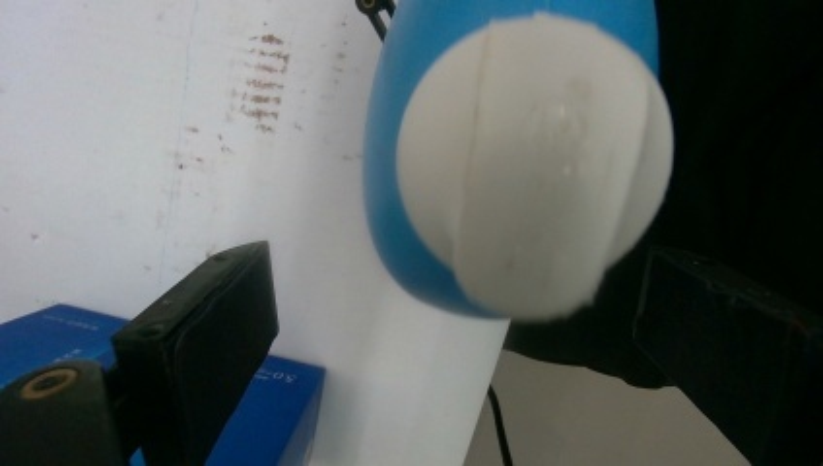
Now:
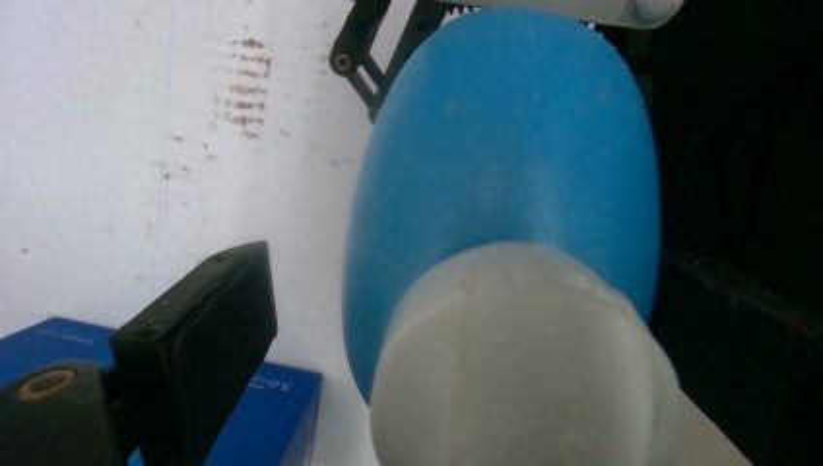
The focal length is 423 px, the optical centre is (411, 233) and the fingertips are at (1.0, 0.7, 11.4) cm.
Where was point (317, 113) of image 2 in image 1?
[331, 109]
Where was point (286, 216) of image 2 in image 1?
[296, 210]
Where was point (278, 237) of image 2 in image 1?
[287, 231]
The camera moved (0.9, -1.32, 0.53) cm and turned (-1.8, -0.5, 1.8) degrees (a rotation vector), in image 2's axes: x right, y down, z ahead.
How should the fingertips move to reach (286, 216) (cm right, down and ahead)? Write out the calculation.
In image 1: (296, 210)
Lens distortion: small
Corrected for the turn = (296, 210) rotated by (1.8, 0.5, -1.8) degrees = (299, 200)
Shift in y = 200 - 216 = -16 px
Pixels from centre = 200 - 233 = -33 px
Depth = (focal length · move down - pixels from centre · move ahead) / shift = (423 · (-1.32) - (-33) · 0.53) / (-16) = (-558.36 - (-17.49)) / (-16) = -540.87 / (-16) = 33.8 cm
Right of the camera = (x - centre x) · depth / focal length = (286 - 411) · 33.8 / 423 = -10.0 cm
Down from the camera = (y - centre y) · depth / focal length = (216 - 233) · 33.8 / 423 = -1.4 cm
Offset = (right, down, depth) - fingertips = (-10.0, -1.4, 33.8) - (1.0, 0.7, 11.4) = (-11.0, -2.1, 22.4) cm
Would the fingertips close on that exact spot? no
